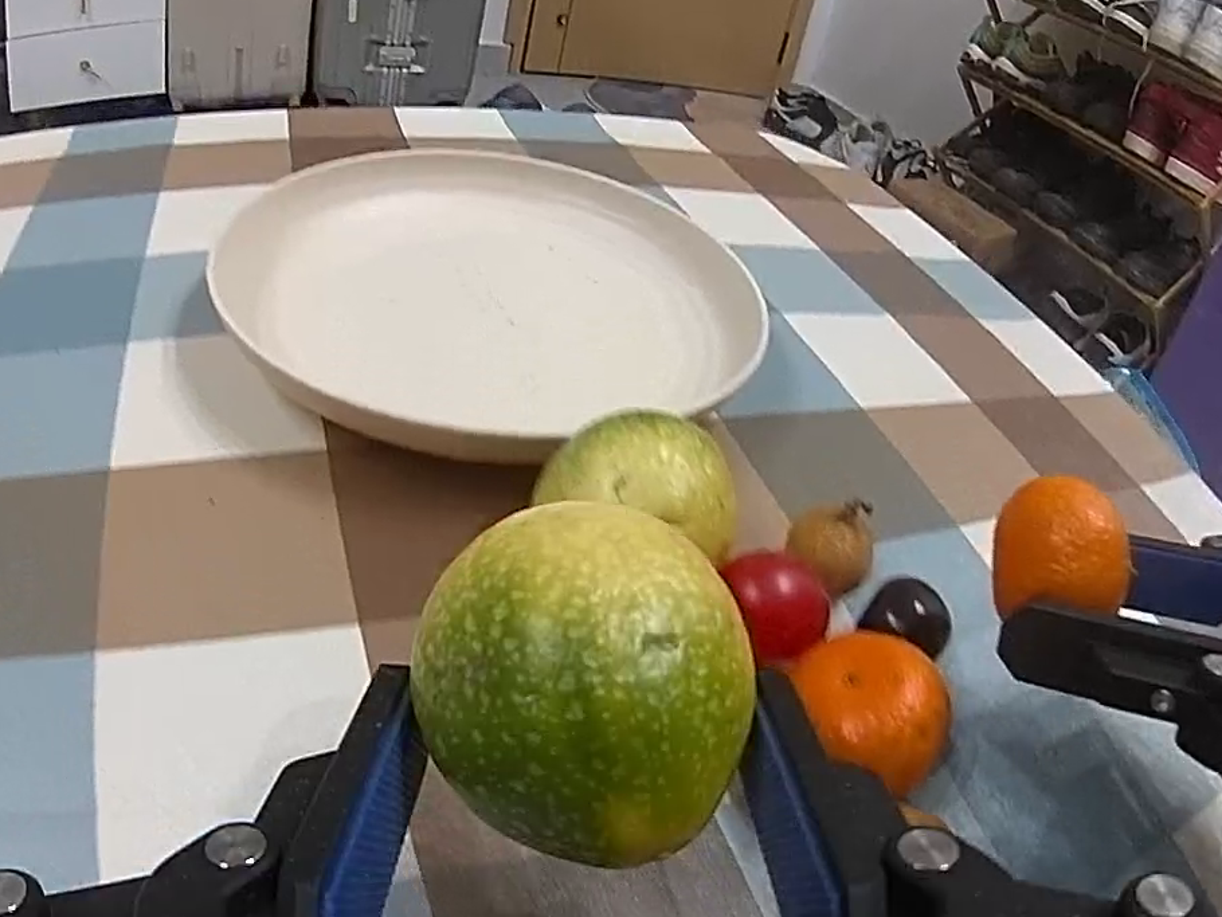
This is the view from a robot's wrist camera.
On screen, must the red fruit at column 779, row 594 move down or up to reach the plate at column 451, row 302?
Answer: Up
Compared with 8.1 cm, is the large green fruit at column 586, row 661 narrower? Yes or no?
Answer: Yes
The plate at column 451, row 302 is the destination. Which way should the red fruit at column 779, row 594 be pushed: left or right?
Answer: Left
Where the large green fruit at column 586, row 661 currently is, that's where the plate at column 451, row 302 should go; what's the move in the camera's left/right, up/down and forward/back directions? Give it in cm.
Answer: 5 cm right / 9 cm down / 20 cm back
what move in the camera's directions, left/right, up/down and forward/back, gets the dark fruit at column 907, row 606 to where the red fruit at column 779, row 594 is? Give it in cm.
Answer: 4 cm left / 1 cm up / 1 cm back
